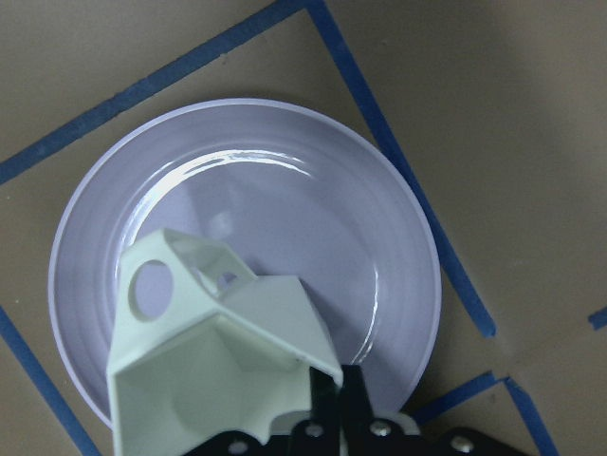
Give me the range from the camera to the white faceted cup at (x=214, y=351). Round it.
Looks like 19 cm.
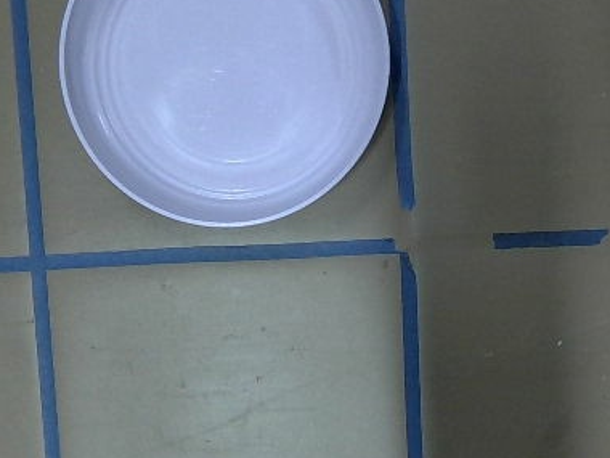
Give me the range from the camera to the white plate at (x=225, y=58). Round it.
Looks like 48 cm.
